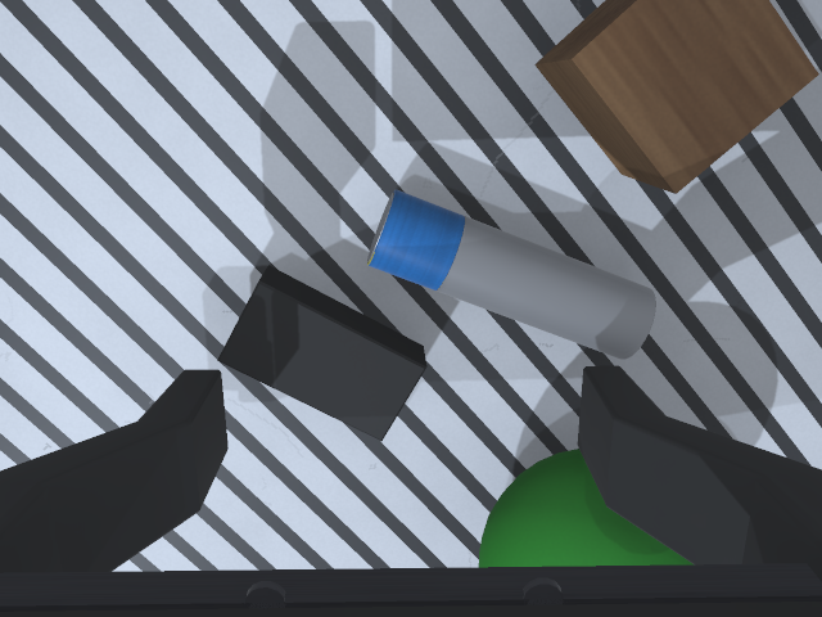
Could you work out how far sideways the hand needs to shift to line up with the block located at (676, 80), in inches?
right by 2.0
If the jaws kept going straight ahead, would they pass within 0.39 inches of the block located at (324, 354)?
no
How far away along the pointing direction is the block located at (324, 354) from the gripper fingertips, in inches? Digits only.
0.3
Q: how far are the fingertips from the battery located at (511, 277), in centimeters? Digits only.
3.8
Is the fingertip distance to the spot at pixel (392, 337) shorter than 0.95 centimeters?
no
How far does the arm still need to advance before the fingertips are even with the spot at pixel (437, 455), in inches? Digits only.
0.9
